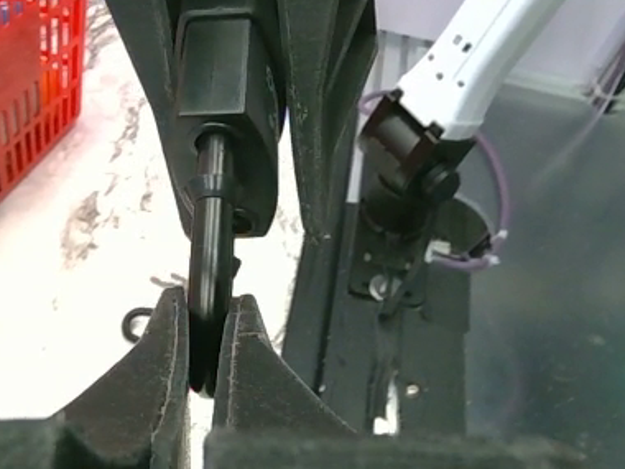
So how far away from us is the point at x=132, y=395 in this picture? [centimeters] 8.5 cm
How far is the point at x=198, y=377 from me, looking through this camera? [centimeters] 9.3 cm
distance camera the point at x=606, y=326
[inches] 24.9 in
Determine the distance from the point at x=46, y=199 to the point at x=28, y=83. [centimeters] 12.2 cm
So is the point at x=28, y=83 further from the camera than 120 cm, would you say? no
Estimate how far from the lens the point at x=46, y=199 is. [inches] 23.4 in
